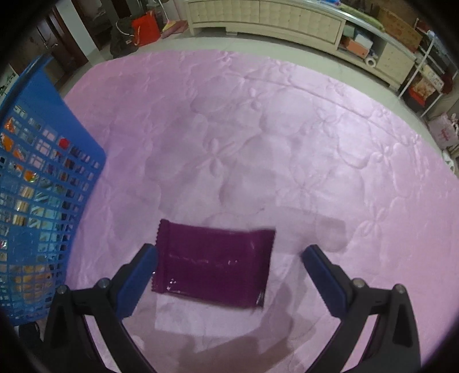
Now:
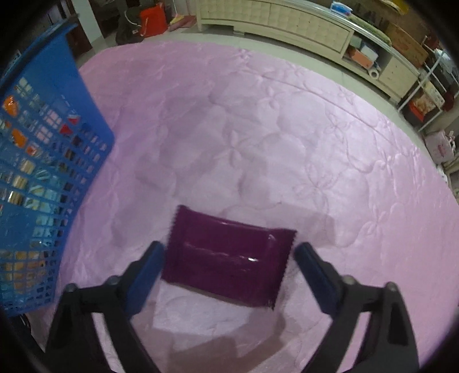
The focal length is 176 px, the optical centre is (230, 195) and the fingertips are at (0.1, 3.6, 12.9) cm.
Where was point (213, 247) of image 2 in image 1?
[196, 255]
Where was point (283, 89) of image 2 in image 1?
[266, 88]
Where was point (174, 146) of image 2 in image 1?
[159, 159]
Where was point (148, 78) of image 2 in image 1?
[135, 93]
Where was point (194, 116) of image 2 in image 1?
[177, 127]
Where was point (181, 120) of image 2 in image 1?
[165, 132]
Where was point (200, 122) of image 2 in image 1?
[182, 133]
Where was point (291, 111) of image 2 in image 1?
[274, 111]
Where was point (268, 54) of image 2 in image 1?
[251, 54]
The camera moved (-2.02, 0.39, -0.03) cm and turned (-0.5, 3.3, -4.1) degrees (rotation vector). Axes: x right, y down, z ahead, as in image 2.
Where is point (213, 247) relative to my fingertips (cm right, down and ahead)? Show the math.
Match in image 1: (196, 255)
Lens distortion: small
Corrected for the turn = (196, 255) rotated by (0.5, -3.3, 4.1) degrees = (181, 251)
Parallax in x = 181 − 213 = -32 px
Pixels from centre = 181 − 230 = -49 px
Depth = (focal length × move right − pixels from centre × move ahead) / parallax = (176 × (-2.02) − (-49) × (-0.03)) / (-32) = (-355.52 − 1.47) / (-32) = -356.99 / (-32) = 11.2 cm
Right of the camera = (x − centre x) × depth / focal length = (213 − 230) × 11.2 / 176 = -1.1 cm
Down from the camera = (y − centre y) × depth / focal length = (247 − 195) × 11.2 / 176 = 3.3 cm
Offset = (right, down, depth) − fingertips = (-1.1, 3.3, 11.2) − (0.1, 3.6, 12.9) = (-1.2, -0.3, -1.7) cm
Between the fingers? yes
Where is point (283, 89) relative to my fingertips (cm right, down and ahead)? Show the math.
Match in image 1: (266, 88)
Lens distortion: too large to triangulate
Estimated depth ≈ 15.6 cm
Right of the camera ≈ 5.6 cm
Down from the camera ≈ -11.2 cm
Offset = (right, down, depth) − fingertips = (5.6, -11.2, 15.6) − (0.1, 3.6, 12.9) = (5.5, -14.8, 2.7) cm
Between the fingers? no
